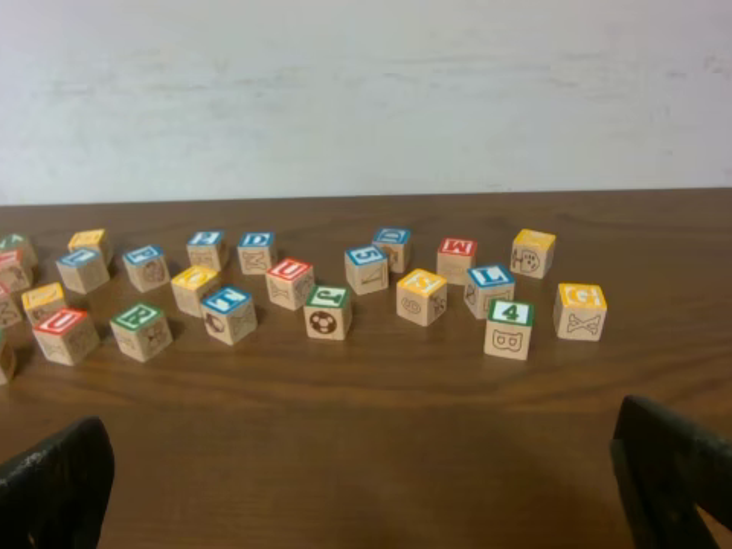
<question>Estimate how far the yellow-faced cube at pixel (x=532, y=249) sits to the left or right of the gripper tips.</question>
<answer>Right 157 mm.</answer>
<question>Along the gripper's forward direction, how far do the fingertips have left to the yellow-faced cube at pixel (x=532, y=249)?</question>
<answer>About 328 mm.</answer>
